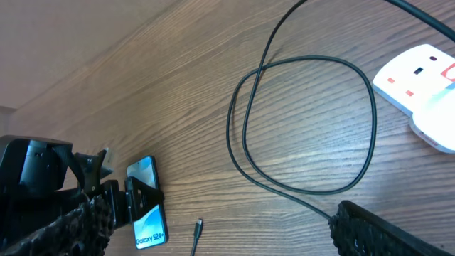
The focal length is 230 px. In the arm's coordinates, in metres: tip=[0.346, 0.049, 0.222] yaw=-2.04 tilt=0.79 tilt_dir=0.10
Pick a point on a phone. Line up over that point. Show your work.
Phone: pixel (151, 226)
Spot straight below the gripper: (312, 188)
Error right in the picture: about -0.272 m
Error up in the picture: about -0.073 m
Picture right, in the arm's axes = (cos(yaw), sin(yaw)) = (cos(-2.04), sin(-2.04)) = (-0.452, -0.892)
Picture up, in the arm's axes = (-sin(yaw), cos(yaw)) = (0.892, -0.452)
Move = error right * picture right + error up * picture up = -0.272 * (-0.452, -0.892) + (-0.073) * (0.892, -0.452) = (0.058, 0.276) m
New position = tip + move = (0.346, 0.049) + (0.058, 0.276) = (0.404, 0.325) m
Length of the move = sqrt(0.058^2 + 0.276^2) = 0.282 m
Lined up before moving (within 0.02 m)? 0.282 >= 0.02, so no
